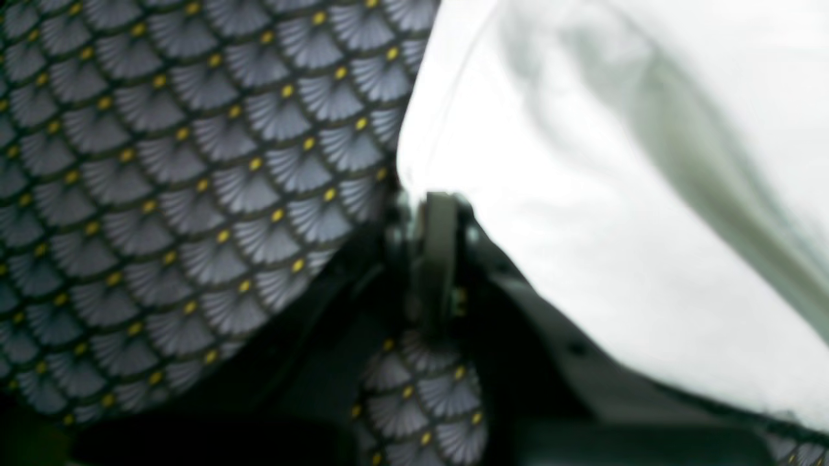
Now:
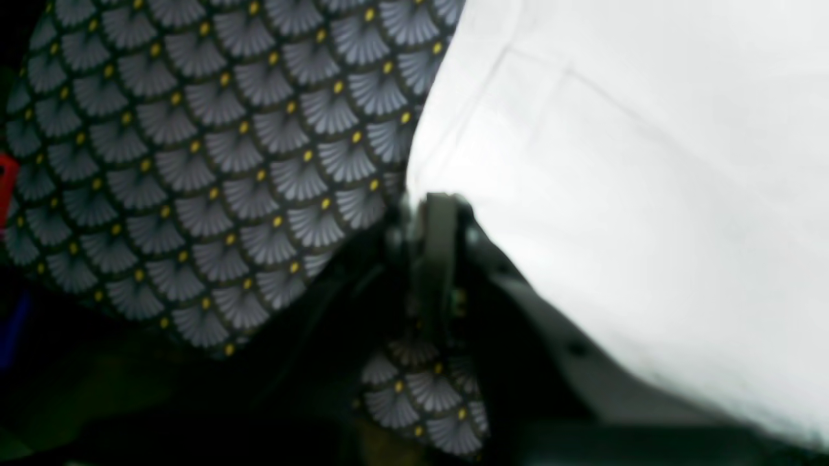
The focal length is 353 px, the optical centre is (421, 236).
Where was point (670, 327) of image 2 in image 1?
hidden
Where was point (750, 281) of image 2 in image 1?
[687, 353]
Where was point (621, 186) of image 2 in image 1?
[552, 258]
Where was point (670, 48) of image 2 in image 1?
[591, 120]
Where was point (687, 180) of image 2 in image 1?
[617, 251]
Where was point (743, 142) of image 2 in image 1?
[669, 211]
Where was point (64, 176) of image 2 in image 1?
out of view
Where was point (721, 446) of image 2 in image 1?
on the gripper
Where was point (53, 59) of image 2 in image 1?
out of view
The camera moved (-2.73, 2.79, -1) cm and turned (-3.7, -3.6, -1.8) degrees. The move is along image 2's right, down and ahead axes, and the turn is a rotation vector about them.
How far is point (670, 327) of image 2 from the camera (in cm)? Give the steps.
In image 1: hidden, so can't triangulate
Depth: about 18.1 cm
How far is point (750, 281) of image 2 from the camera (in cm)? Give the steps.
In image 1: (687, 353)
Lens distortion: small
Without the rotation = (687, 353) rotated by (3.7, 3.6, 1.8) degrees = (714, 342)
Parallax in y = 342 - 281 = 61 px
Pixels from centre = 342 - 236 = 106 px
Depth = (focal length * move down - pixels from centre * move ahead) / parallax = (353 * 2.79 - 106 * (-1)) / 61 = (984.87 - (-106)) / 61 = 1090.87 / 61 = 17.9 cm
